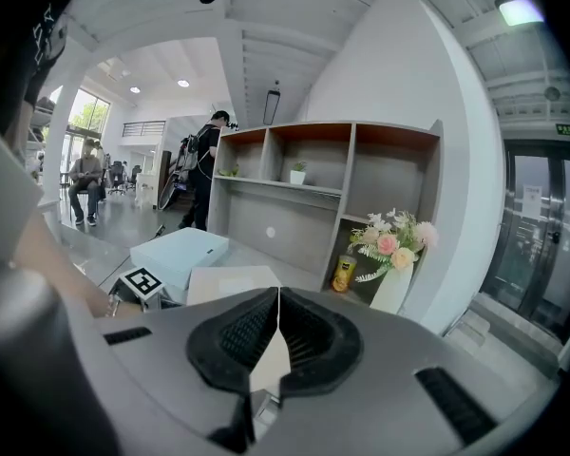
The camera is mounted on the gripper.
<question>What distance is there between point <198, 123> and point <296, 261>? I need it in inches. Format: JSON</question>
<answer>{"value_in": 183.4}</answer>
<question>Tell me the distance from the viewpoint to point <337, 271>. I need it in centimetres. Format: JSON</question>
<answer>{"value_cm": 47.1}</answer>
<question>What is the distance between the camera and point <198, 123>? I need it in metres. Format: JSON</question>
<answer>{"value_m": 3.067}</answer>
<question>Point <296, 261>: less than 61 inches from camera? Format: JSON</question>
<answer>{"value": true}</answer>
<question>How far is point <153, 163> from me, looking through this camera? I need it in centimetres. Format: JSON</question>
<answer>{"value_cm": 259.8}</answer>
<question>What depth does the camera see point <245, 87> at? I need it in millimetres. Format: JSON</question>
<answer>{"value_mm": 1845}</answer>
